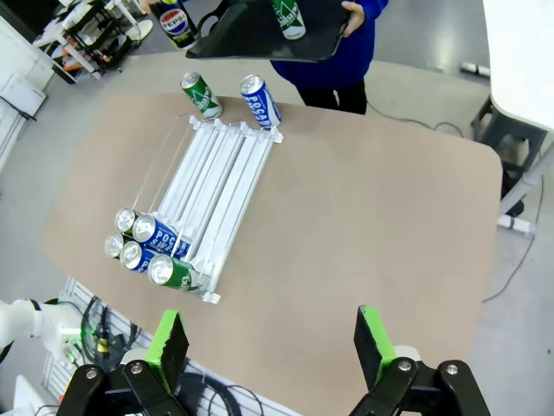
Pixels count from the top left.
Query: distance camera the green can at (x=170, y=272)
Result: approx. 482 mm
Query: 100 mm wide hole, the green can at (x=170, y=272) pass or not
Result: yes
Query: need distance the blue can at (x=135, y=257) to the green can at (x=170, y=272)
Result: approx. 84 mm
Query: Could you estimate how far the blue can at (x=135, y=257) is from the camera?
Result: approx. 512 mm
